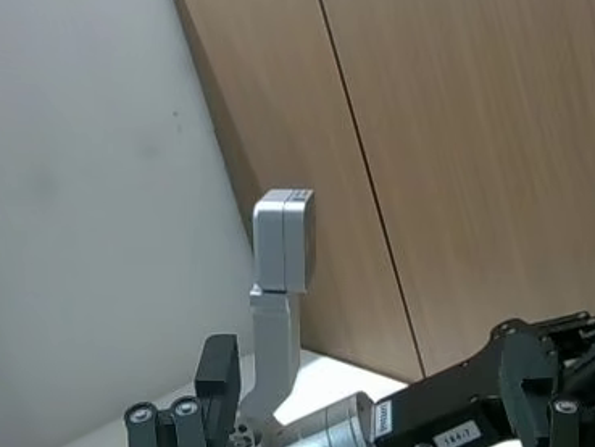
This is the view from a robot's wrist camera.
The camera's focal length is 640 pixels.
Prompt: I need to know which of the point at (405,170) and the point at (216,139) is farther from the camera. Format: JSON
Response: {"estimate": "point at (216,139)"}

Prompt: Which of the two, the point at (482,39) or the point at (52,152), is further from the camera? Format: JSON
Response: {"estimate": "point at (52,152)"}

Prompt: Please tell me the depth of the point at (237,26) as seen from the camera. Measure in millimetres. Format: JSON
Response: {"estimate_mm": 741}

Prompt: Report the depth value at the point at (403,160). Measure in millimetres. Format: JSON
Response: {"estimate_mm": 571}

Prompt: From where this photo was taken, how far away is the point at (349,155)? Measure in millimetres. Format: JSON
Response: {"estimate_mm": 644}

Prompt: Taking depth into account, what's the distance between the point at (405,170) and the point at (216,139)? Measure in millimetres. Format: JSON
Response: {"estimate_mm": 400}

